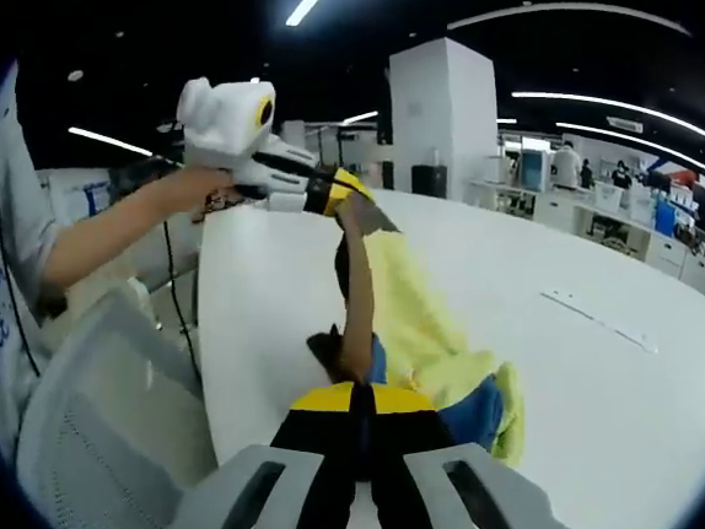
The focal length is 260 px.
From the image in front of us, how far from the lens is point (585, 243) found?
652mm

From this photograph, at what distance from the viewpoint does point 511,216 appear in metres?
0.968

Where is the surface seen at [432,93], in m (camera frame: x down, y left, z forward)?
(-2.018, -0.917, 2.473)

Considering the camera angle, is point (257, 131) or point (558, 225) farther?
point (558, 225)

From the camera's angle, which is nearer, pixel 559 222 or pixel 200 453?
pixel 200 453

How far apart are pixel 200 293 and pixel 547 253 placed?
2.936 ft

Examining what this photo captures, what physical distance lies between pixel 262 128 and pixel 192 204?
0.326 ft

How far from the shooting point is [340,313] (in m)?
0.416

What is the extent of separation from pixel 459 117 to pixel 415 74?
2.814ft

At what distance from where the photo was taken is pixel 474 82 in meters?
2.335

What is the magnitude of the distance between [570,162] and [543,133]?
2.538 meters

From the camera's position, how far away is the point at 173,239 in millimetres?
1342

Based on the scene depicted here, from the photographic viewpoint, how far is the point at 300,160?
0.767ft

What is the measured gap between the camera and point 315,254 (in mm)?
670

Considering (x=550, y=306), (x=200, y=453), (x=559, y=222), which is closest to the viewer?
(x=200, y=453)

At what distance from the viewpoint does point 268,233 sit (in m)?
0.893

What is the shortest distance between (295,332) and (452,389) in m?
0.258

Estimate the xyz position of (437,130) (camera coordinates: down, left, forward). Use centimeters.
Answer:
(-155.3, -96.5, 260.1)

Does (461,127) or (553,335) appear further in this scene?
(461,127)

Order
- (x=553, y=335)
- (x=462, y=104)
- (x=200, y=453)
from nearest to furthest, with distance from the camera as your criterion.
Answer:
(x=200, y=453) < (x=553, y=335) < (x=462, y=104)

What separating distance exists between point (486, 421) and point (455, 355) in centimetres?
7.6

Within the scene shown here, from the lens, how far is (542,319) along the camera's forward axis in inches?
13.42

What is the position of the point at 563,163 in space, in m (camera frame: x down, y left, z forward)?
(-1.634, -3.301, 2.876)
